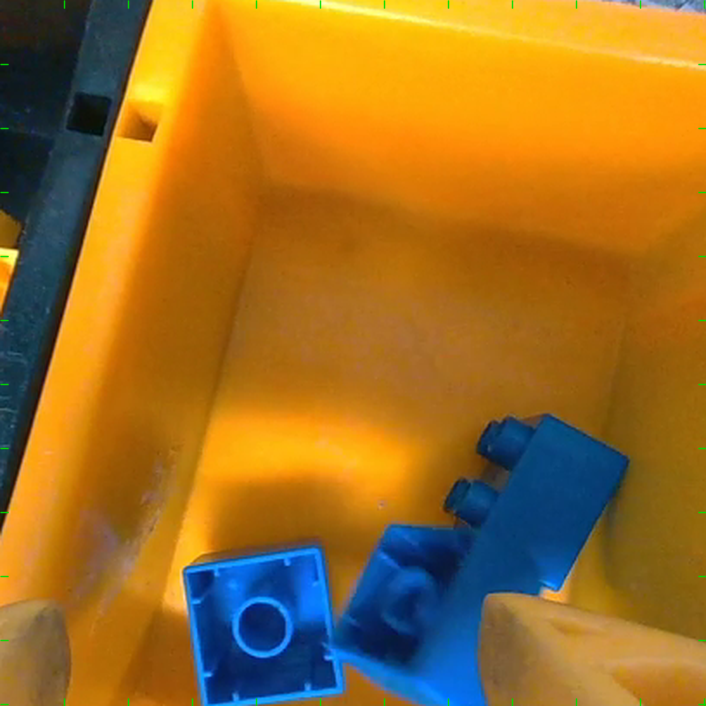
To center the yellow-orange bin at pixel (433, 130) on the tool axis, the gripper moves 3 cm right and 6 cm up.
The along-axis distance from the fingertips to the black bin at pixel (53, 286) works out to 4 cm.
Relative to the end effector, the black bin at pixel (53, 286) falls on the left.
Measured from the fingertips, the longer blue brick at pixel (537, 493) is 7 cm away.
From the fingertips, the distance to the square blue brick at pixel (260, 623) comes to 6 cm.
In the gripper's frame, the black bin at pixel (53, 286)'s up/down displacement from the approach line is 4 cm up.
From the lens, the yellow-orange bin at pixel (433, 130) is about 14 cm away.
